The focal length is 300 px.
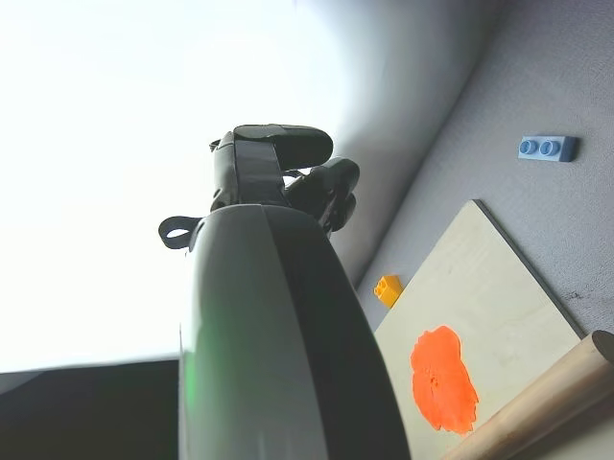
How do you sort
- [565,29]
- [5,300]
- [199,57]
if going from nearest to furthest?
1. [565,29]
2. [199,57]
3. [5,300]

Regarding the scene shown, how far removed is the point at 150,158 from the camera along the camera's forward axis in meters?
0.304

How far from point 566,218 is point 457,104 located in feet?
0.502

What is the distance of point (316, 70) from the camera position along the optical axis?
265 mm

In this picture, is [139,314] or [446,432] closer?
[446,432]

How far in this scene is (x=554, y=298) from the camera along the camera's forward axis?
0.202 meters

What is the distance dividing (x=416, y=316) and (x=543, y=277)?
0.154 meters

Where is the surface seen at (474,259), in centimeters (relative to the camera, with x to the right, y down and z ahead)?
(13.7, 0.4, 26.4)

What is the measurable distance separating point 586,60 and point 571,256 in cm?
12.4

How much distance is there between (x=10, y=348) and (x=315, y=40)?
666 mm

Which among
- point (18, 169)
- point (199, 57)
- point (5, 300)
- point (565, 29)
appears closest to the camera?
point (565, 29)

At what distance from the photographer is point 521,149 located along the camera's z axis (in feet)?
0.721

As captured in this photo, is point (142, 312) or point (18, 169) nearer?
point (18, 169)

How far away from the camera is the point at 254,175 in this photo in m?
0.101

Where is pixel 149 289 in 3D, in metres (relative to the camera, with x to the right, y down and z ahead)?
(-0.250, 0.051, 0.441)

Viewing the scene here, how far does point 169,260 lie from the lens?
1.334 feet

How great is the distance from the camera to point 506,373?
9.26 inches

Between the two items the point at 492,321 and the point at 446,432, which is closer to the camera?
the point at 492,321

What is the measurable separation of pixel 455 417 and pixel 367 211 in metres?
0.246

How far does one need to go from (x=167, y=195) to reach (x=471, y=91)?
327mm

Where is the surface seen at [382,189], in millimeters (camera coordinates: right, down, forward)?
(77, -80, 365)

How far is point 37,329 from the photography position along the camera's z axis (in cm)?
46.4

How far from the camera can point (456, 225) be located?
28.3 cm
